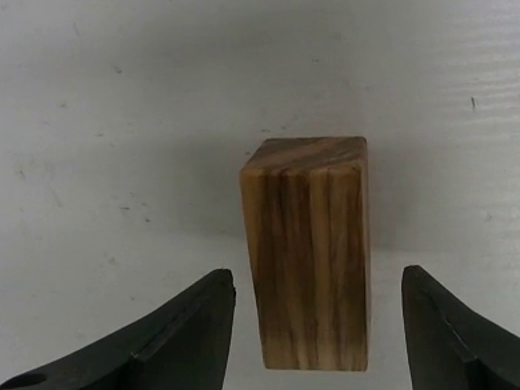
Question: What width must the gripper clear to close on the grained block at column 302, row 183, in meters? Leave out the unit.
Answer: 0.030

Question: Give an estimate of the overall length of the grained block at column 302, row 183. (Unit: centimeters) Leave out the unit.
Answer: 6.4

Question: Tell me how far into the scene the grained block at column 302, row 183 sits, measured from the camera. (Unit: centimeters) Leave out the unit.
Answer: 12.4

